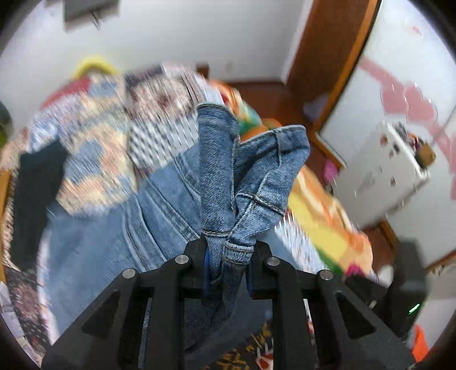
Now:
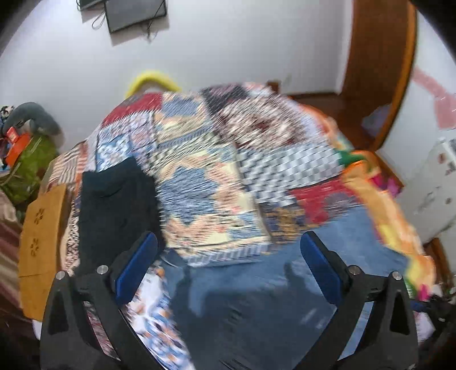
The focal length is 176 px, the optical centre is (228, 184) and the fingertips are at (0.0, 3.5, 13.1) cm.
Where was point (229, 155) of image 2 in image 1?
[125, 127]
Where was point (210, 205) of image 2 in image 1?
[97, 169]
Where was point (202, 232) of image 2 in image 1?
[84, 190]
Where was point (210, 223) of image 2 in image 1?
[91, 182]
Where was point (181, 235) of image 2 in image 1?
[69, 192]
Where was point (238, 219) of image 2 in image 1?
[112, 179]
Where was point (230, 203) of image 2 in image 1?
[111, 166]
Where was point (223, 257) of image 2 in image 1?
[93, 208]
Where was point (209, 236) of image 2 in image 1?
[88, 193]
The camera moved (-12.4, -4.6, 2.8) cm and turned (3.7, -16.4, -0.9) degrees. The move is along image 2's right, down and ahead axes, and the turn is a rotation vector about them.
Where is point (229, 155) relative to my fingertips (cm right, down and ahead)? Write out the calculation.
Match in image 1: (125, 127)
Lens distortion: too large to triangulate
Estimated depth ~ 34.1 cm
Right of the camera = (x - centre x) * depth / focal length = (229 - 228) * 34.1 / 176 = 0.2 cm
Down from the camera = (y - centre y) * depth / focal length = (155 - 184) * 34.1 / 176 = -5.6 cm
From the fingertips = (right, down, depth) - fingertips = (0.2, -5.6, 34.1) - (0.0, 3.5, 13.1) = (0.2, -9.1, 21.0) cm
Between the fingers? no
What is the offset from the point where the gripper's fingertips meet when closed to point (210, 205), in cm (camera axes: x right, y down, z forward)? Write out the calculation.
Match in image 1: (97, 169)
Lens distortion: too large to triangulate
Estimated depth ~ 27.4 cm
Right of the camera ~ -2.9 cm
Down from the camera ~ 3.4 cm
From the fingertips = (right, down, depth) - fingertips = (-2.9, 3.4, 27.4) - (0.0, 3.5, 13.1) = (-2.9, -0.1, 14.3) cm
Between the fingers? no
